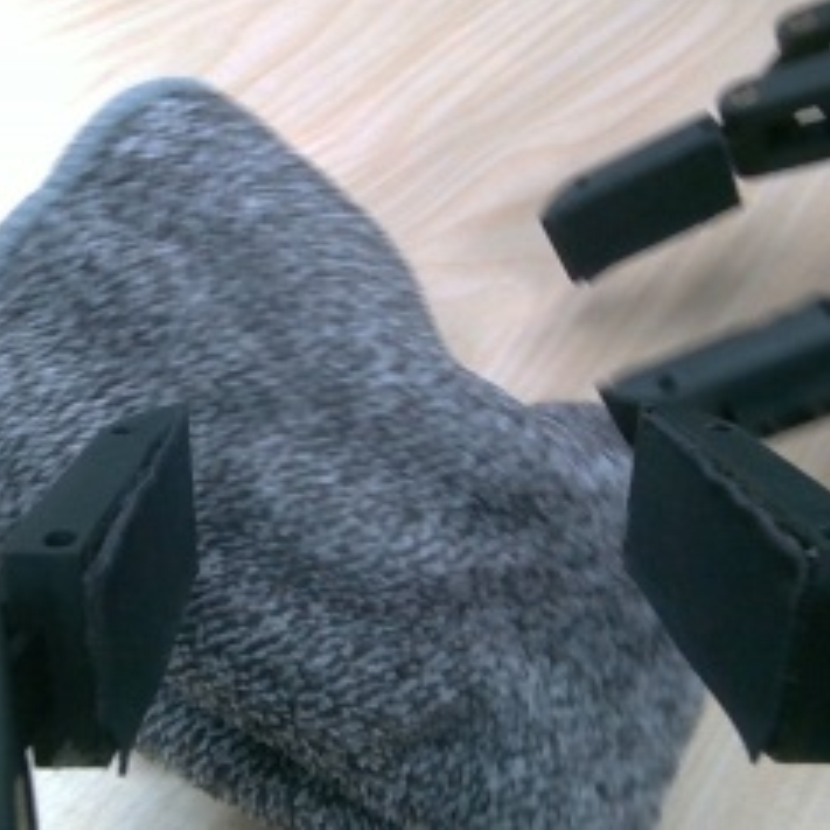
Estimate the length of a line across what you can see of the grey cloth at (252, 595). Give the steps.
Real span ≈ 8.1 cm
Opposite edges: (147, 721), (449, 362)
Span in the image = sqrt((449 - 147)^2 + (721 - 362)^2) = 469 px
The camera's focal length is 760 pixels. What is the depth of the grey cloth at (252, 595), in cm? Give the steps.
Distance from the camera = focal length * real span / span in the image = 760 * 8.1 / 469 = 13.1 cm
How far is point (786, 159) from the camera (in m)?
0.16
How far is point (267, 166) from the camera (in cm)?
15.4
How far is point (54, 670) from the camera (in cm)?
6.7
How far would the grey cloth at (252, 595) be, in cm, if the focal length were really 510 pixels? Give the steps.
Distance from the camera = focal length * real span / span in the image = 510 * 8.1 / 469 = 8.8 cm
